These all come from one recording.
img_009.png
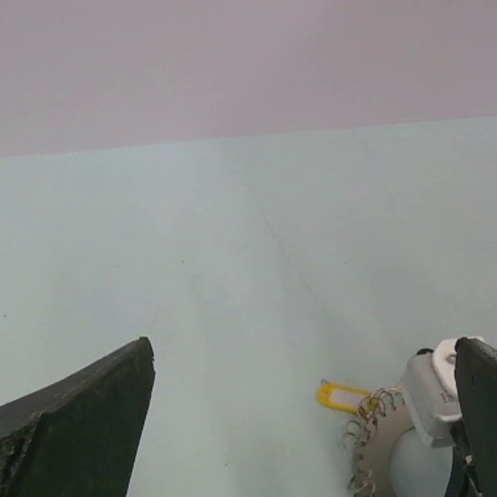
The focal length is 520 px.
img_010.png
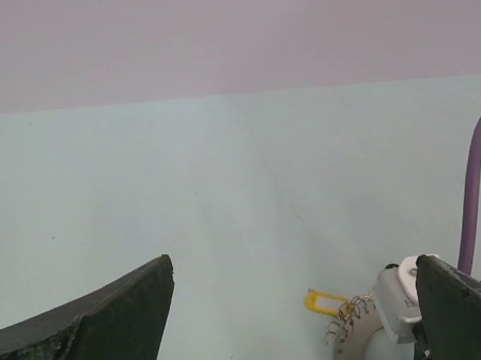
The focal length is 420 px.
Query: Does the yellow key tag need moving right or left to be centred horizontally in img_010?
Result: left
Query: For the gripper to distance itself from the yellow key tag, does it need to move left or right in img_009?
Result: left
